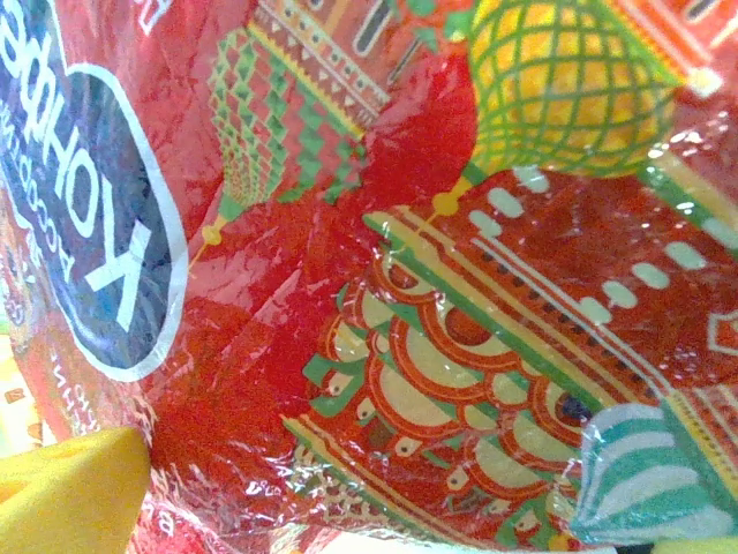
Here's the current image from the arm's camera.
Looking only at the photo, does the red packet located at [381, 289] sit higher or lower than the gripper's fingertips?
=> Higher
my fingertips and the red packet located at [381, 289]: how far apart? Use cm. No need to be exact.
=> Roughly 4 centimeters
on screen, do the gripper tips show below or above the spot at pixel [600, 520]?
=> Above
